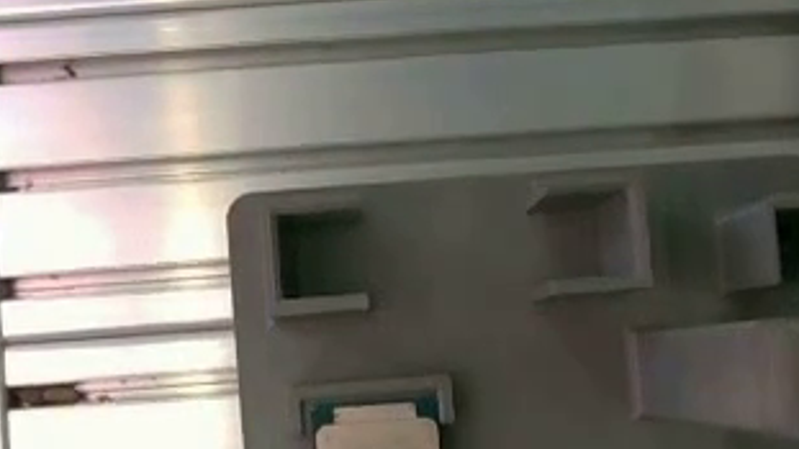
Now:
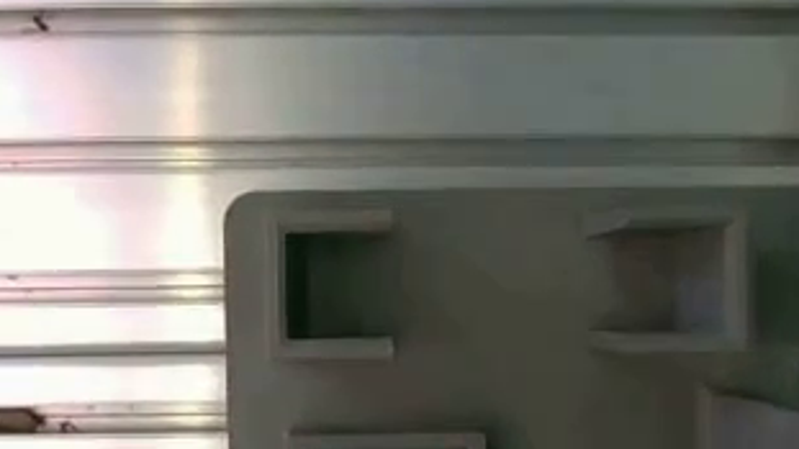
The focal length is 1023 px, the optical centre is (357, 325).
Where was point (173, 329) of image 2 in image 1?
[189, 311]
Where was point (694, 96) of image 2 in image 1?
[605, 95]
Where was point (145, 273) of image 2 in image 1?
[164, 266]
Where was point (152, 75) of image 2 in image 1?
[165, 106]
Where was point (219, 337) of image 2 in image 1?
[228, 314]
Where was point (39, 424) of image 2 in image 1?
[81, 398]
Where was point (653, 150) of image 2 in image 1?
[575, 140]
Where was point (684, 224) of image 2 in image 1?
[596, 191]
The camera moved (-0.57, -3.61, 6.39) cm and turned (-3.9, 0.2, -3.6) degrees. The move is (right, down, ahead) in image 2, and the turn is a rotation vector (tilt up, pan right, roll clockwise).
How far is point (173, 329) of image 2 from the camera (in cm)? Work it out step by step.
In image 1: (189, 311)
Lens distortion: small
Corrected for the turn = (189, 311) rotated by (3.9, -0.2, 3.6) degrees = (188, 230)
Parallax in y = 230 − 329 = -99 px
Pixels from centre = 230 − 325 = -95 px
Depth = (focal length × move down − pixels from centre × move ahead) / parallax = (1023 × (-3.61) − (-95) × 6.39) / (-99) = (-3693.03 − (-607.05)) / (-99) = -3085.98 / (-99) = 31.2 cm
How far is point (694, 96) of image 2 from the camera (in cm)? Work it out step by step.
In image 1: (605, 95)
Lens distortion: small
Corrected for the turn = (605, 95) rotated by (3.9, -0.2, 3.6) degrees = (622, 37)
Parallax in x = 622 − 694 = -72 px
Pixels from centre = 622 − 357 = 265 px
Depth = (focal length × move right − pixels from centre × move ahead) / parallax = (1023 × (-0.57) − 265 × 6.39) / (-72) = (-583.11 − 1693.35) / (-72) = -2276.46 / (-72) = 31.6 cm
